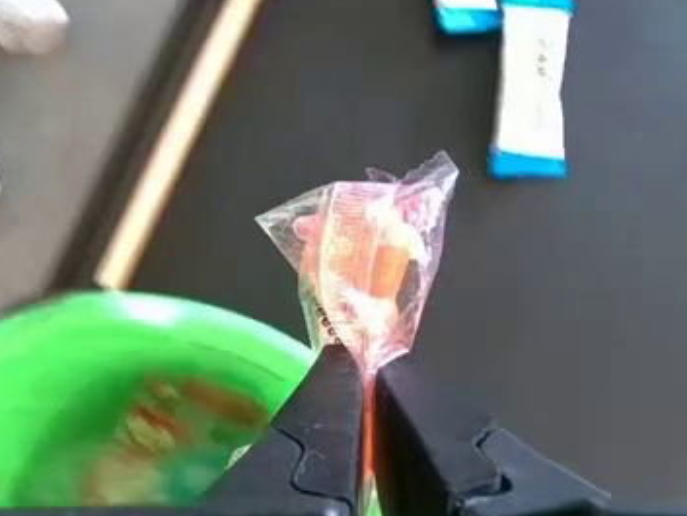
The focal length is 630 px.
The estimated depth of point <146, 246> from the camera is 29 centimeters.
The estimated depth of point <660, 201> from the camera is 31 centimeters.
The estimated depth of point <495, 275> from the camera is 30 centimeters.
